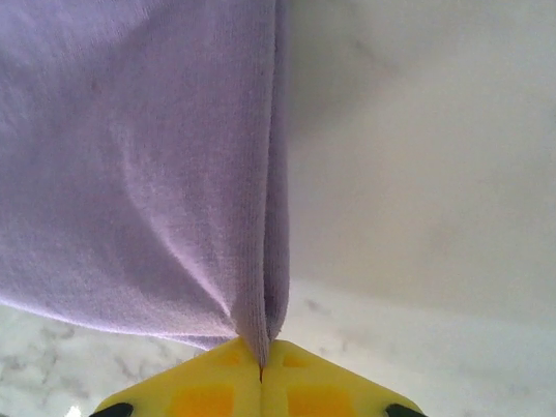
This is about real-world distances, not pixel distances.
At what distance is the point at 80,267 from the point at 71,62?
64mm

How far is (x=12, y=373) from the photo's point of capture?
19.4cm

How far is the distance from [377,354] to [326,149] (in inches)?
2.38

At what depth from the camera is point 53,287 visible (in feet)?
0.45

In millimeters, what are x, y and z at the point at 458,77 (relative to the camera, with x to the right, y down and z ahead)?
(35, -26, 81)

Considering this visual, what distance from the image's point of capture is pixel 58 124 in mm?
114

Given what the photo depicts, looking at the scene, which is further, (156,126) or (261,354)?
(156,126)

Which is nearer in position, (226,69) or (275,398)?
(275,398)

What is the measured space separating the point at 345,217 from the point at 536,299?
4.6 cm

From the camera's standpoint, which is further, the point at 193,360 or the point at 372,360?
the point at 372,360

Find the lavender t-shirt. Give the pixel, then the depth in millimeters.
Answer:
(105,160), 113 millimeters

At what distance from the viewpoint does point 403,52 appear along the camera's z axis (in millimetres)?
82

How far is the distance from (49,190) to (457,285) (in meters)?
0.12

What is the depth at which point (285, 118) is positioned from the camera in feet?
0.31

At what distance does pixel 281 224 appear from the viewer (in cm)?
10.6

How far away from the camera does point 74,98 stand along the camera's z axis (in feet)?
0.36

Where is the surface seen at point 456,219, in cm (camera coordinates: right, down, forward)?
(4.0, 0.3, 9.3)

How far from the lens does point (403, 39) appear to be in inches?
3.20
